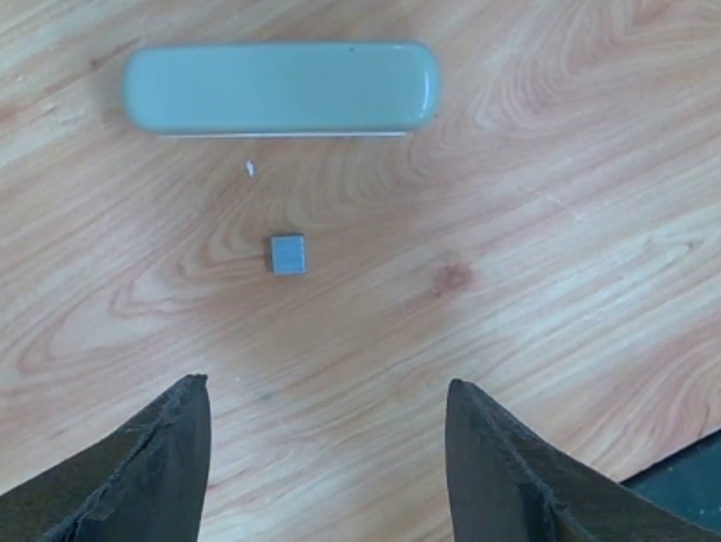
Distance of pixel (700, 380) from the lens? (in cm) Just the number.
33.0
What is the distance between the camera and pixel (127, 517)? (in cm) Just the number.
8.4
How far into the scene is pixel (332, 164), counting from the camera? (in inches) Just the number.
11.8
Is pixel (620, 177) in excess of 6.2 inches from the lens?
Yep
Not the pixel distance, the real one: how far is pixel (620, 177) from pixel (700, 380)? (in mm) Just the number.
95
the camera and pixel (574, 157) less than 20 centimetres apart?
Nope
